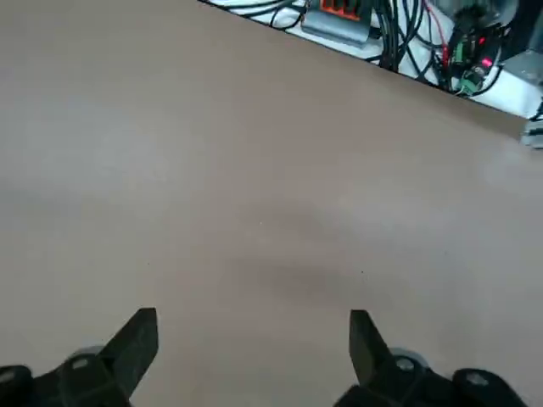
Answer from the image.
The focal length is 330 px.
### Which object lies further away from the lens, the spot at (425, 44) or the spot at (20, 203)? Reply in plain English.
The farther one is the spot at (425, 44).

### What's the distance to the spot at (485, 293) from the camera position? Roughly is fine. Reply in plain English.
Looks like 531 mm.

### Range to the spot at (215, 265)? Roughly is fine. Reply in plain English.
461 mm, roughly.

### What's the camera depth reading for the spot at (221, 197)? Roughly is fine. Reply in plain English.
Roughly 458 mm.

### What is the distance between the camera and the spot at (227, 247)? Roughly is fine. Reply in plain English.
Its depth is about 462 mm.

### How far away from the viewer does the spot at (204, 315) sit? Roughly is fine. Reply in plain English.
That's 462 mm.

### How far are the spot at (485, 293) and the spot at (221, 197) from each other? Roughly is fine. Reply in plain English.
452 mm

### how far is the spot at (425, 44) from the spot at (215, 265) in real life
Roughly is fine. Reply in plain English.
Estimated: 463 mm.

